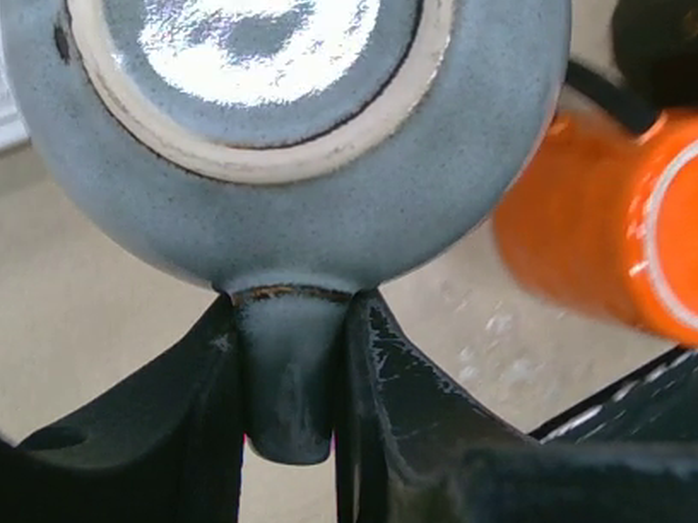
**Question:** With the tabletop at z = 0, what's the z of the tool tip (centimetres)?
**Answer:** 14.1 cm

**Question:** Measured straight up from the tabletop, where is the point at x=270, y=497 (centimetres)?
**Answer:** 0.0 cm

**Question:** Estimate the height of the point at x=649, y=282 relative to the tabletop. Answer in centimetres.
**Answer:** 8.4 cm

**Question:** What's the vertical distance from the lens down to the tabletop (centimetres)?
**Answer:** 28.3 cm

